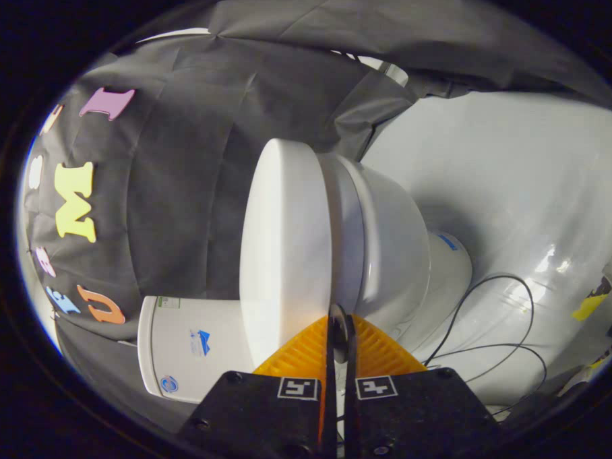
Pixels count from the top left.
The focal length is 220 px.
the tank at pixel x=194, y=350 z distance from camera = 0.375 meters.
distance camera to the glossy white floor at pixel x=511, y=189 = 0.294 meters.
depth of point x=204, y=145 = 0.761 meters.
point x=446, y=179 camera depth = 0.486 meters.
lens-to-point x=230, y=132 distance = 0.773 meters.
